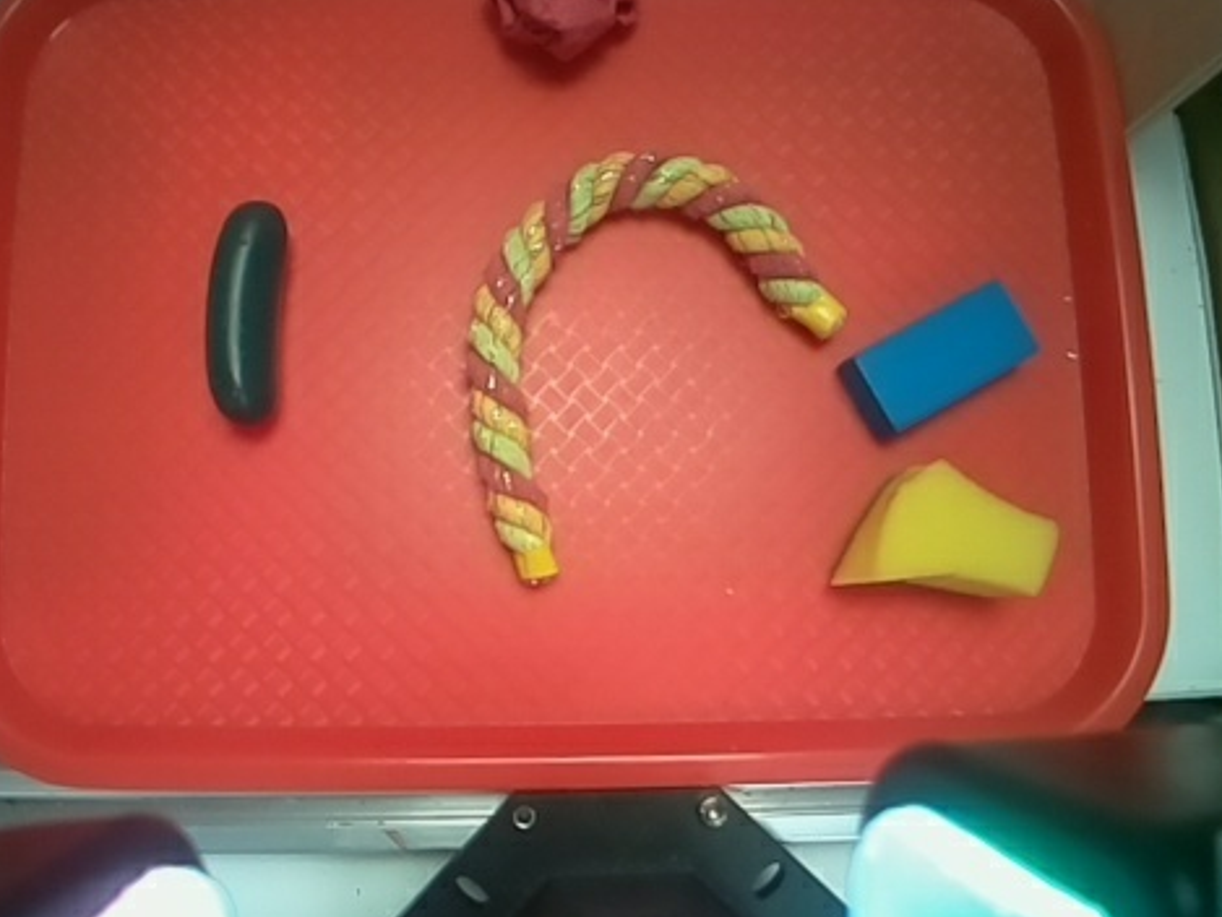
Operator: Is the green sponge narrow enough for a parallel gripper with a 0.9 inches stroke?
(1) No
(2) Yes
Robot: 1
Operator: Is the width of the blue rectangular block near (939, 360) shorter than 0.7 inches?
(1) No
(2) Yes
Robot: 1
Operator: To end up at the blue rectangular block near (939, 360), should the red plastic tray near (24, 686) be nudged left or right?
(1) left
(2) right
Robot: 2
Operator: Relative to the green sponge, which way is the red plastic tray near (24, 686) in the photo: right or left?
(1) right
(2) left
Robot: 2
